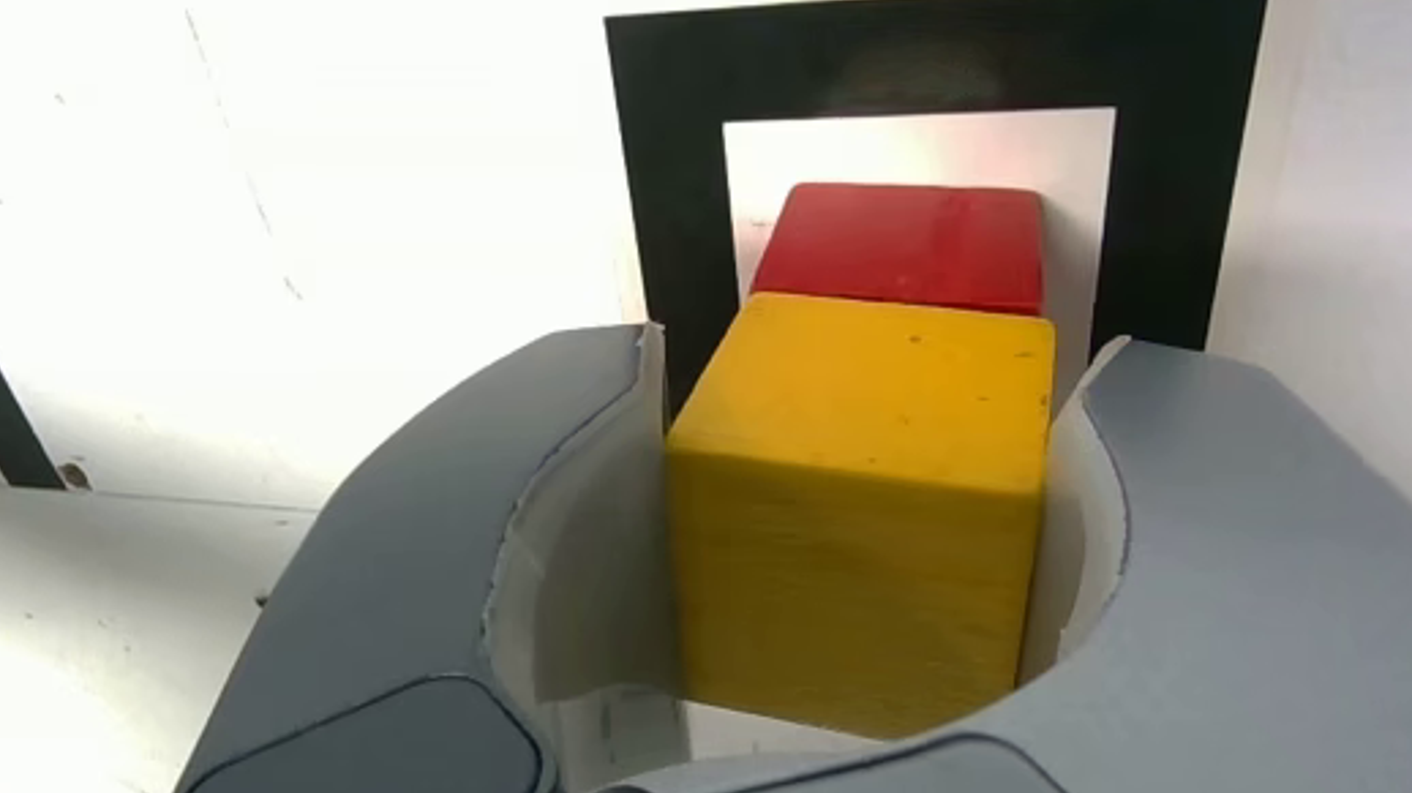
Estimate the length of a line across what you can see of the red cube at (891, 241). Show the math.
Physical span ≈ 3.9 cm
Edge pixels: (771, 231), (1043, 254)
Apparent span = √((1043 − 771)² + (254 − 231)²) = 273 px
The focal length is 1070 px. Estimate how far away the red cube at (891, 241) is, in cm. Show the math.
Depth = focal length × physical span / apparent span = 1070 × 3.9 / 273 = 15.3 cm
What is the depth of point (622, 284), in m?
0.201
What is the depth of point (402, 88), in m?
0.189
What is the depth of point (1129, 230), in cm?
17.0
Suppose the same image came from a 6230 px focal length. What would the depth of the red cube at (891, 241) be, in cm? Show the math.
Depth = focal length × physical span / apparent span = 6230 × 3.9 / 273 = 89.0 cm
